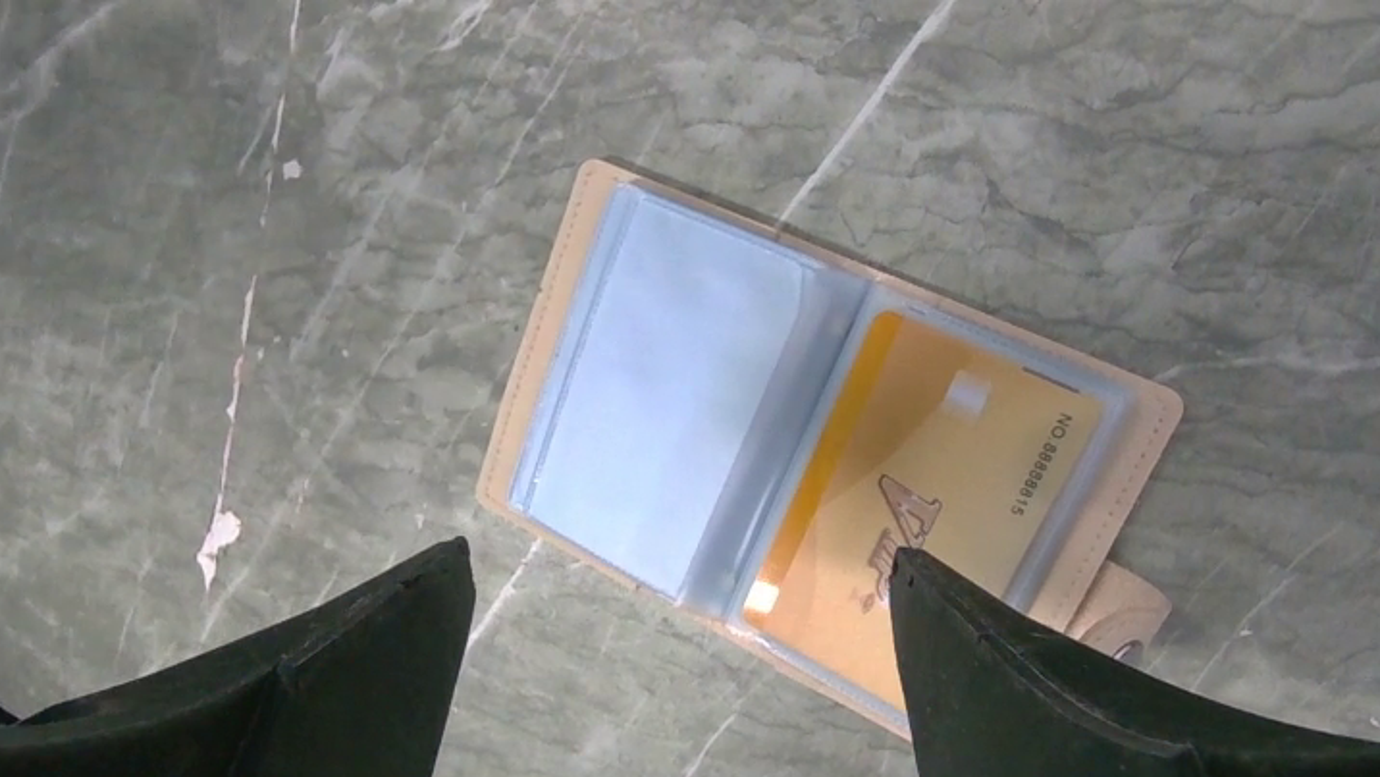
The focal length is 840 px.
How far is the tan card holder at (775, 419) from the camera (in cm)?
21.4
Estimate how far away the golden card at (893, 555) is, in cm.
21.0
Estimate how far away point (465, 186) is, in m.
0.24
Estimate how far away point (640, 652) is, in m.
0.24
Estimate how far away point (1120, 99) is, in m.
0.18
